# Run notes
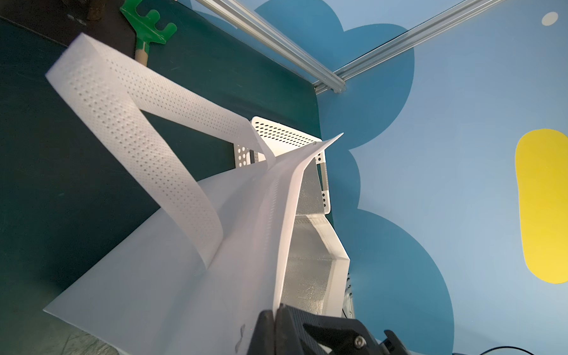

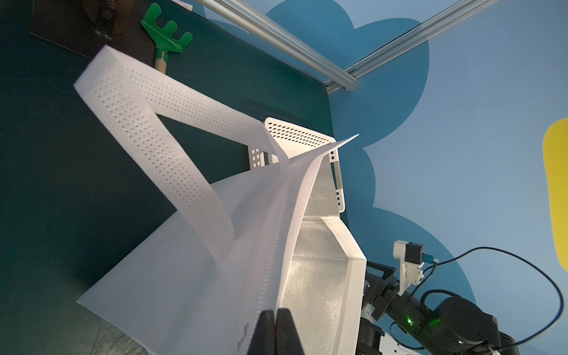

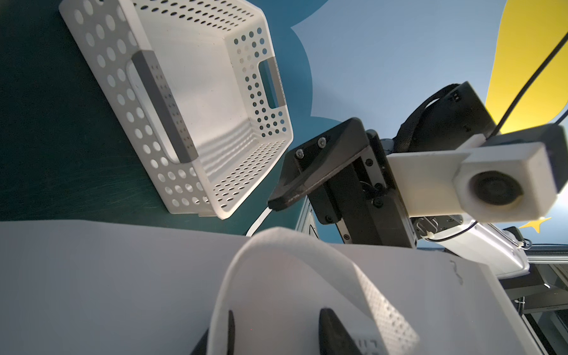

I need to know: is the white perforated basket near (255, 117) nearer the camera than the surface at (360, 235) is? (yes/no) No.
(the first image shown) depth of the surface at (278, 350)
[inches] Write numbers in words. Three inches.
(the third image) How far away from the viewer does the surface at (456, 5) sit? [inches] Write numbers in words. Nineteen inches.
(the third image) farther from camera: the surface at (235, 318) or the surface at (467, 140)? The surface at (467, 140).
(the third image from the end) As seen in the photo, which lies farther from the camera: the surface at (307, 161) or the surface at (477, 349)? The surface at (477, 349).
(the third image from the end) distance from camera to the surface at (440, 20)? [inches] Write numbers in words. Twenty-five inches.
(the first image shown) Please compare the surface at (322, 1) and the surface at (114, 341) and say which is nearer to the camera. The surface at (114, 341).
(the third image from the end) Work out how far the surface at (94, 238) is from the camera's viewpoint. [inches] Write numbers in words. Eleven inches.
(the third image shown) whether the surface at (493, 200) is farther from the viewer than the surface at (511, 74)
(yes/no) No.
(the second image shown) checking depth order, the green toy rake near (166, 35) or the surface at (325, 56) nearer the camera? The green toy rake near (166, 35).
